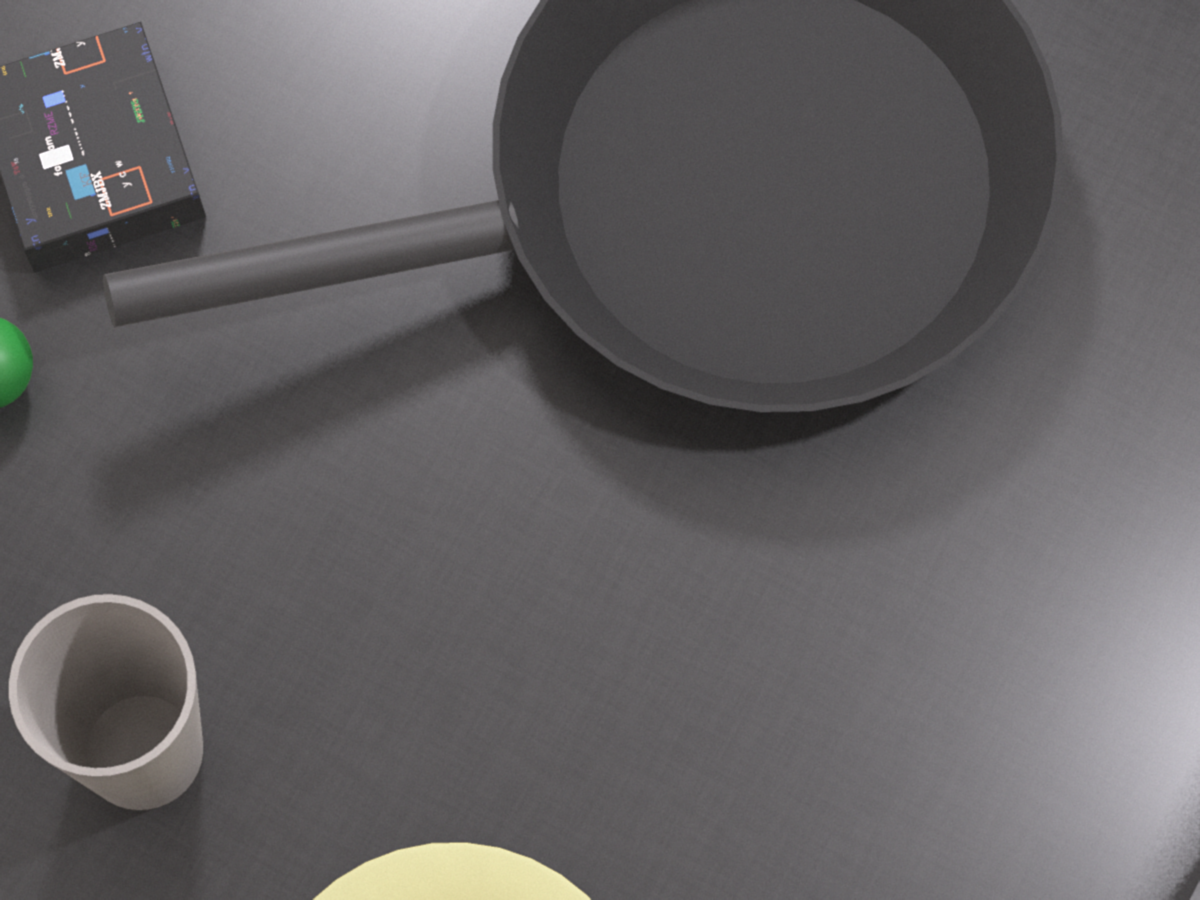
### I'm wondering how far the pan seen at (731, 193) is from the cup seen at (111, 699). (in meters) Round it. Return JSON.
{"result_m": 0.3}

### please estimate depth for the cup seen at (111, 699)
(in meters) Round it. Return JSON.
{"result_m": 1.4}

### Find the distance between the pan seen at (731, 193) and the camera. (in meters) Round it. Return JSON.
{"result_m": 1.5}

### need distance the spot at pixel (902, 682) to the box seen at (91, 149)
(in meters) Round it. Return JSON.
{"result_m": 0.4}

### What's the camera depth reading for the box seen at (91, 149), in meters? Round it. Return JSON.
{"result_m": 1.4}

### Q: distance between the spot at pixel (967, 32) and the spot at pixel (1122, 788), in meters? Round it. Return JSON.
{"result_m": 0.3}

